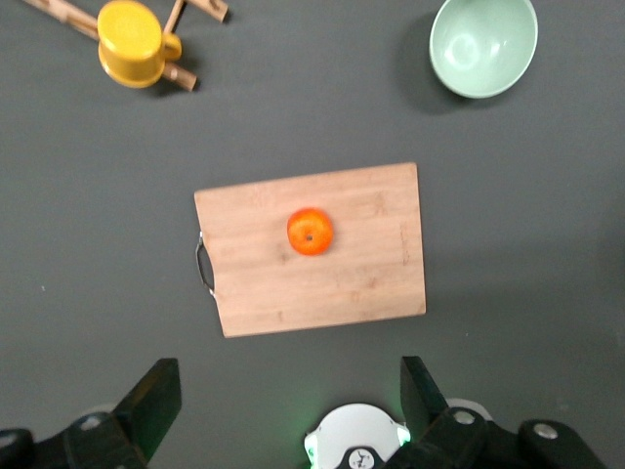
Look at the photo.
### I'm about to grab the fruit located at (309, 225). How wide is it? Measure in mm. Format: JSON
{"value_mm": 62}

